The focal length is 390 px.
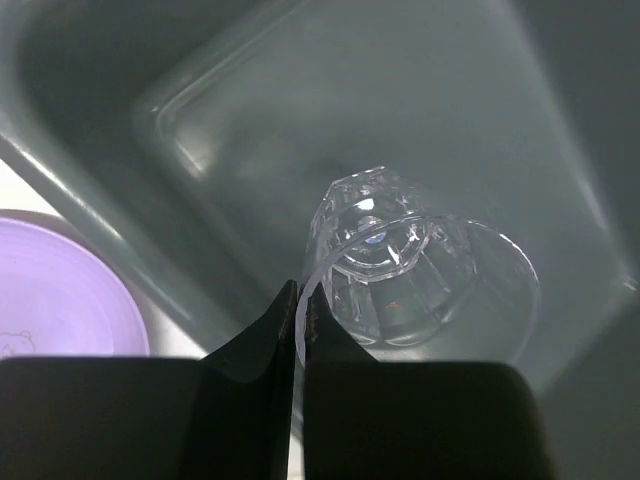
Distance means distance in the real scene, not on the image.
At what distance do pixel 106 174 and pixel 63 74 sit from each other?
0.052m

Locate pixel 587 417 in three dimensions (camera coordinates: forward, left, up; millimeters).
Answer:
(365, -251, -163)

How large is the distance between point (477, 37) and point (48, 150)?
34.1 centimetres

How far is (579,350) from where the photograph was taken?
41.5cm

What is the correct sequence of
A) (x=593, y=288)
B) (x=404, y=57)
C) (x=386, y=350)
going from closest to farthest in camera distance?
1. (x=386, y=350)
2. (x=404, y=57)
3. (x=593, y=288)

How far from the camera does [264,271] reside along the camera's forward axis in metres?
0.320

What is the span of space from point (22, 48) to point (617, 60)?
14.94 inches

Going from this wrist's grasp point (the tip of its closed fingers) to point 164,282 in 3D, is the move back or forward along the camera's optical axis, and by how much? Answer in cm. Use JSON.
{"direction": "forward", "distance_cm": 2.0}

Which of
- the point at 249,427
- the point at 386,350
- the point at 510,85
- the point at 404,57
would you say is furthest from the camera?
the point at 510,85

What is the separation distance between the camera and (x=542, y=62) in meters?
0.345

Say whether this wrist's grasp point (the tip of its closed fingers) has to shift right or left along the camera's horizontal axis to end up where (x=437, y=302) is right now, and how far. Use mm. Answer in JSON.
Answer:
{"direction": "right", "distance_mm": 77}

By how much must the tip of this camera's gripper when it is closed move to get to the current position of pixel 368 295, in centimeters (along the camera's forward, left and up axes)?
(7.5, -3.4, -1.3)

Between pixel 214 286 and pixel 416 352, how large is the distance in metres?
0.130

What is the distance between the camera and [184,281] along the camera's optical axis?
173 mm

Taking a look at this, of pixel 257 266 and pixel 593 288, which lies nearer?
pixel 257 266

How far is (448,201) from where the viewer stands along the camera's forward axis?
36.1 centimetres

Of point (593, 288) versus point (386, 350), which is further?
point (593, 288)

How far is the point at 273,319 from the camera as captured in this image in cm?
10.2

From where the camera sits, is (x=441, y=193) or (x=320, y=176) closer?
(x=320, y=176)

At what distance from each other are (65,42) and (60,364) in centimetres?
19.3

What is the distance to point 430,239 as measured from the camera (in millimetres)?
225

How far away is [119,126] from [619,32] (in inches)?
14.21

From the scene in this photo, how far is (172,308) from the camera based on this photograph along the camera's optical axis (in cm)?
17.4

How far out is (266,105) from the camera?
30.2 centimetres

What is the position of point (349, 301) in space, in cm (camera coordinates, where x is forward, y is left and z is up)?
(22.1, -1.7, -3.2)

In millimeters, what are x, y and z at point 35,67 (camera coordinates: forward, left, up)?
(156, 114, 71)

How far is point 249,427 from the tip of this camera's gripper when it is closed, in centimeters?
9.6
